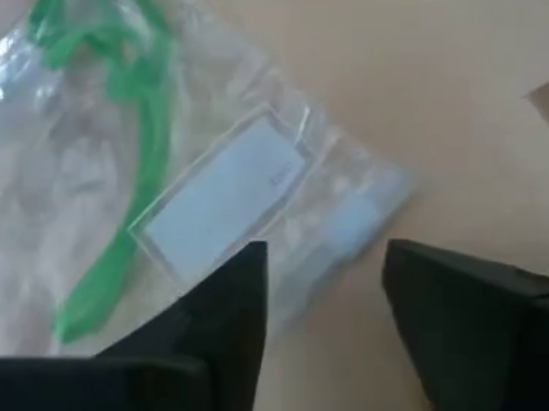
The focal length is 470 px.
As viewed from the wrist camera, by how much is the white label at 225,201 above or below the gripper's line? 0.4 centimetres up
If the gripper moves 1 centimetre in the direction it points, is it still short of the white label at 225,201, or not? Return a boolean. True
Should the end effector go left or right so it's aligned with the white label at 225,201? Left
